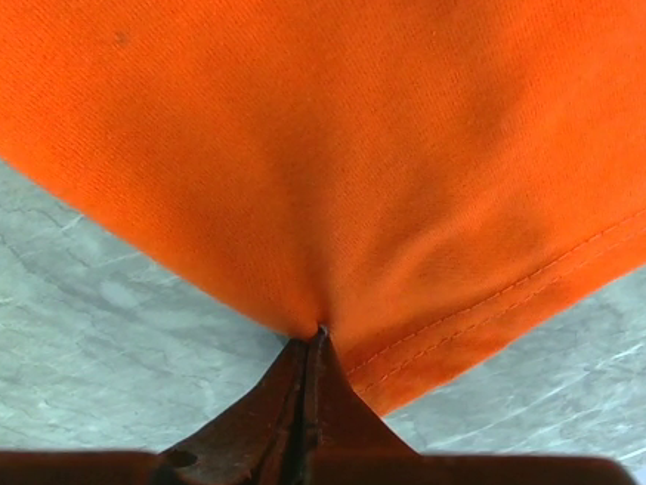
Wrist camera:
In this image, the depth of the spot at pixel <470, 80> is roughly 0.10 m.
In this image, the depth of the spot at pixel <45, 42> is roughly 0.08 m.
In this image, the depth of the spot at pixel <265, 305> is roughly 0.13 m.
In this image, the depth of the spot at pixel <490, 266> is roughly 0.13 m.
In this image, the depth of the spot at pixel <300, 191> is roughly 0.11 m.
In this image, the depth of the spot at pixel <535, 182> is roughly 0.12 m.
